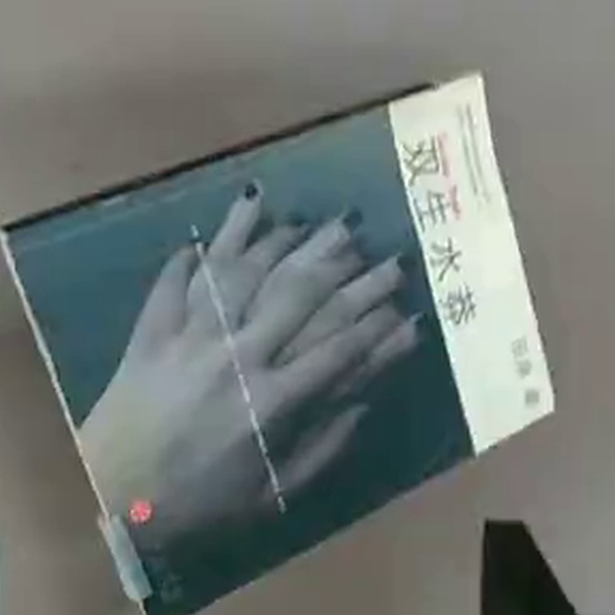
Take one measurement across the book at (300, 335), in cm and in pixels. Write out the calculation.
Actual size ≈ 16.5 cm
Edges: (236, 148), (362, 514)
Size in pixels = √((362 - 236)² + (514 - 148)²) = 387 px
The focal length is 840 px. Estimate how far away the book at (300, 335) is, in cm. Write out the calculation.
Distance = focal length · actual size / size in pixels = 840 · 16.5 / 387 = 35.8 cm
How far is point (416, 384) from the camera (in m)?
0.366
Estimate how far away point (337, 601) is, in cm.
39.1
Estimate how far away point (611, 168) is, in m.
0.414
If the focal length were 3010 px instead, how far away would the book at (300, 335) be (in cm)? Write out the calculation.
Distance = focal length · actual size / size in pixels = 3010 · 16.5 / 387 = 128.3 cm
